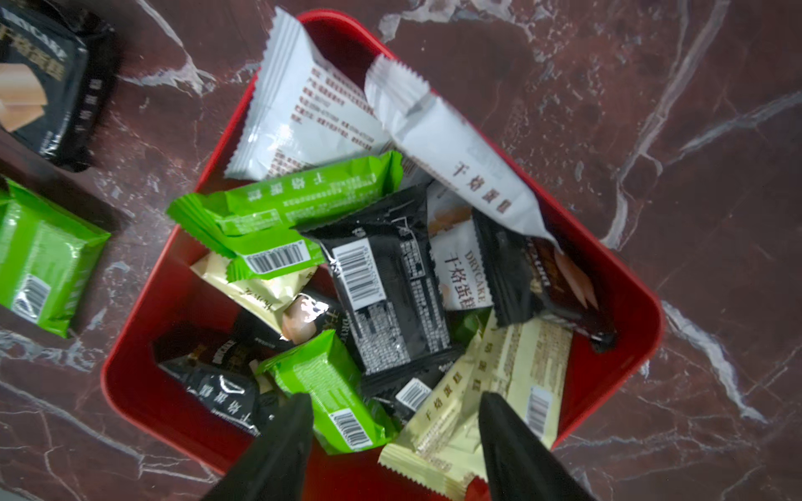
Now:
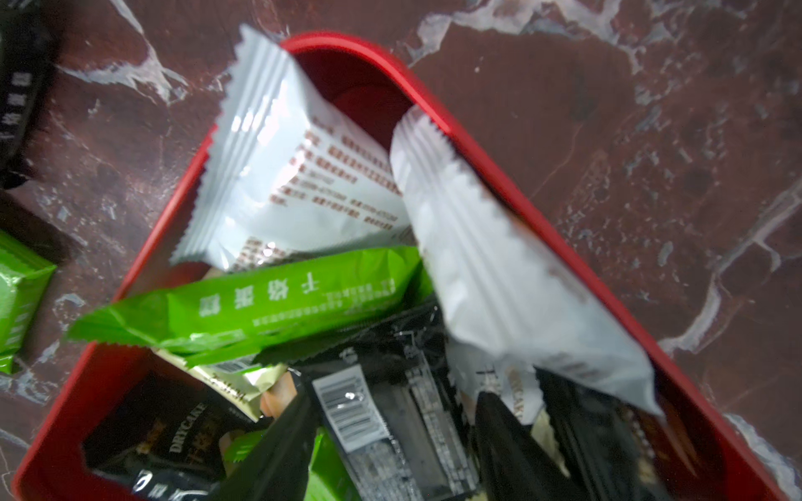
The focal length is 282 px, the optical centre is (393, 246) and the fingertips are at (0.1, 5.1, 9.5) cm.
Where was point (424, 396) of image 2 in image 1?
[412, 266]
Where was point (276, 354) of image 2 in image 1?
[303, 224]
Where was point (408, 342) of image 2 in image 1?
[402, 225]
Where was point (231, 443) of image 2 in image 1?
[258, 365]
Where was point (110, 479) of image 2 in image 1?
[170, 374]
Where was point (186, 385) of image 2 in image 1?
[217, 330]
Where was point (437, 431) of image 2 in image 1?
[421, 296]
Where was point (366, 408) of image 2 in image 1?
[370, 272]
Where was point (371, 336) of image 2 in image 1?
[376, 221]
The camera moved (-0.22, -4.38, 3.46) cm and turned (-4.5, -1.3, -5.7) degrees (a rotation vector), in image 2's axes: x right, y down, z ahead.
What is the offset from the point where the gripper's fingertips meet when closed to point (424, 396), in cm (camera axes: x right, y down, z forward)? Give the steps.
In image 1: (412, 266)
Lens distortion: small
Without the rotation = (412, 266) rotated by (4.5, 1.3, 5.7) degrees = (417, 246)
Disparity in y = 246 - 396 = -150 px
Pixels from centre = 246 - 246 = 0 px
Depth = (focal length * move down - pixels from centre * move ahead) / disparity = (282 * (-4.38) - 0 * 3.46) / (-150) = (-1235.16 - 0) / (-150) = -1235.16 / (-150) = 8.2 cm
Right of the camera: about 0.9 cm
Down from the camera: about 4.1 cm
Offset = (right, down, depth) - fingertips = (0.9, 4.1, 8.2) - (0.1, 5.1, 9.5) = (0.8, -1.0, -1.3) cm
Between the fingers? maybe
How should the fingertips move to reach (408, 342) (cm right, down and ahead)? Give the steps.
In image 1: (402, 225)
Lens distortion: small
Without the rotation = (402, 225) rotated by (4.5, 1.3, 5.7) degrees = (412, 204)
Disparity in y = 204 - 342 = -138 px
Pixels from centre = 204 - 246 = -42 px
Depth = (focal length * move down - pixels from centre * move ahead) / disparity = (282 * (-4.38) - (-42) * 3.46) / (-138) = (-1235.16 - (-145.32)) / (-138) = -1089.84 / (-138) = 7.9 cm
Right of the camera: about 0.4 cm
Down from the camera: about 2.5 cm
Offset = (right, down, depth) - fingertips = (0.4, 2.5, 7.9) - (0.1, 5.1, 9.5) = (0.3, -2.6, -1.6) cm
Between the fingers? no
